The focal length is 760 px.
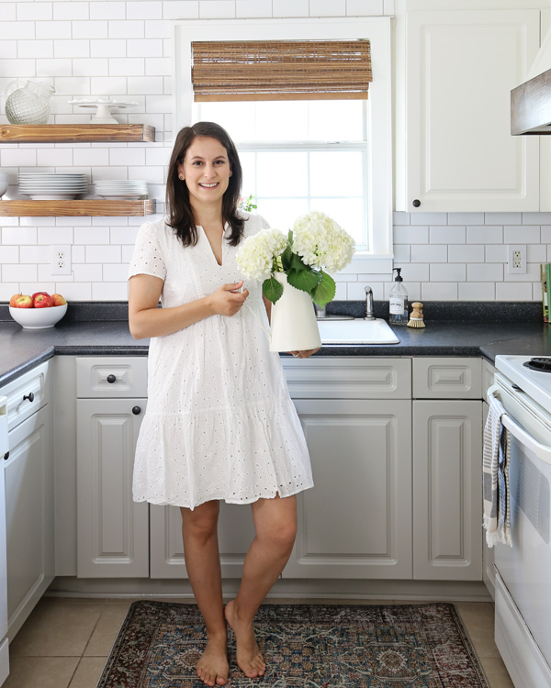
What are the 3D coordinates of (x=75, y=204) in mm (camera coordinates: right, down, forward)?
(-846, -593, 3217)

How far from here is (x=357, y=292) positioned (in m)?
3.46

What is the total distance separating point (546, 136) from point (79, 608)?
2.60 m

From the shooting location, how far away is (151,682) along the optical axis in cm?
241

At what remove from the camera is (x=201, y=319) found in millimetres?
2229

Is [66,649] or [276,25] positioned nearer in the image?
[66,649]

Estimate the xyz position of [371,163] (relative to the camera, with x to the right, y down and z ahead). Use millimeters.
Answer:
(430, -809, 3402)

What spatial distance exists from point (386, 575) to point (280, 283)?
1.34 m

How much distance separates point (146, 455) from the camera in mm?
2340

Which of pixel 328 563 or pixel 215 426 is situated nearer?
pixel 215 426

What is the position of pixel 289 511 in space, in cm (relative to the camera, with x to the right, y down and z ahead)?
(4, 52, 234)

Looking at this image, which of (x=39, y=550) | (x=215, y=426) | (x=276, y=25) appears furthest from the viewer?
(x=276, y=25)

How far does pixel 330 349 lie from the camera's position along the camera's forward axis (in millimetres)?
2746

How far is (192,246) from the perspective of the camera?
7.45 feet

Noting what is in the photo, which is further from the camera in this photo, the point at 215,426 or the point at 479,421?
the point at 479,421

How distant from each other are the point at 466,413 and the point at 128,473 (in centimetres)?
128

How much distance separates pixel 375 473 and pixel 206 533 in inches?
29.0

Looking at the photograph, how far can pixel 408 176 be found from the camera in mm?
3051

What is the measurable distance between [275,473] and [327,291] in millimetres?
584

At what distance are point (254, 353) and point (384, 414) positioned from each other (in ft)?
2.36

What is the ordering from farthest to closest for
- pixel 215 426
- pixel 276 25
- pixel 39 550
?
1. pixel 276 25
2. pixel 39 550
3. pixel 215 426

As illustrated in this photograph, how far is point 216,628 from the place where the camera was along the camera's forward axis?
8.10ft

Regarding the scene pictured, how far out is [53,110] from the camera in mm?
3391
